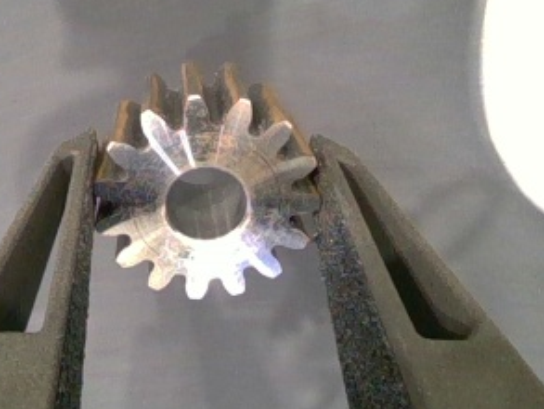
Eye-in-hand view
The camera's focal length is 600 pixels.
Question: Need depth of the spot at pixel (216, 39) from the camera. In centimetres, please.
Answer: 17.9 cm

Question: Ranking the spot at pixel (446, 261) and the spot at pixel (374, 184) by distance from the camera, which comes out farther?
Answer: The spot at pixel (446, 261)

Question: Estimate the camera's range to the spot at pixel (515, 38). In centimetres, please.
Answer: 18.8 cm

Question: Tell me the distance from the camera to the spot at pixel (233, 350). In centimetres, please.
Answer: 21.3 cm

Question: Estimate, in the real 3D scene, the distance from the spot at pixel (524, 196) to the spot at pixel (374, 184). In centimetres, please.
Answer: 12.1 cm

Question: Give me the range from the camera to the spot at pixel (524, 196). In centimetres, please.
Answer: 21.5 cm

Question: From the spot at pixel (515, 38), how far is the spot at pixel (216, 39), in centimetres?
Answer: 8.6 cm

